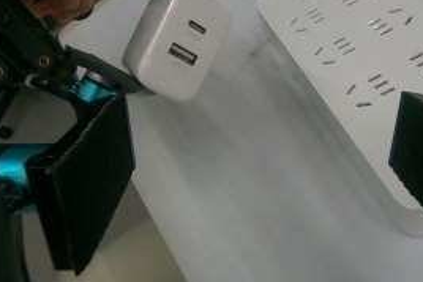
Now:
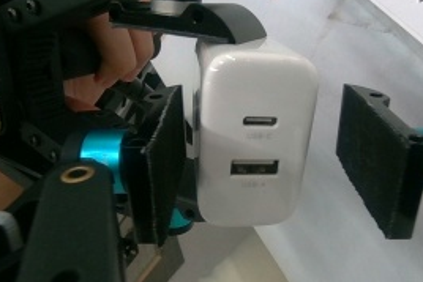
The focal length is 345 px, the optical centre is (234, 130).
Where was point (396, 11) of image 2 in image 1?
[305, 65]
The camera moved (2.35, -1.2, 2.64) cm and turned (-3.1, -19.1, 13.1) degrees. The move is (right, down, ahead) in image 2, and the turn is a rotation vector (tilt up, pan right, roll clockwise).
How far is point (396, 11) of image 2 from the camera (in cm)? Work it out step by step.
Same point in image 1: (305, 65)
Lens distortion: small
With the camera's turn undone = (305, 65) rotated by (3.1, 19.1, -13.1) degrees = (417, 5)
Parallax in x = 417 - 396 = 21 px
Pixels from centre = 417 - 234 = 183 px
Depth = (focal length × move right - pixels from centre × move ahead) / parallax = (345 × 2.35 - 183 × 2.64) / 21 = (810.75 - 483.12) / 21 = 327.63 / 21 = 15.6 cm
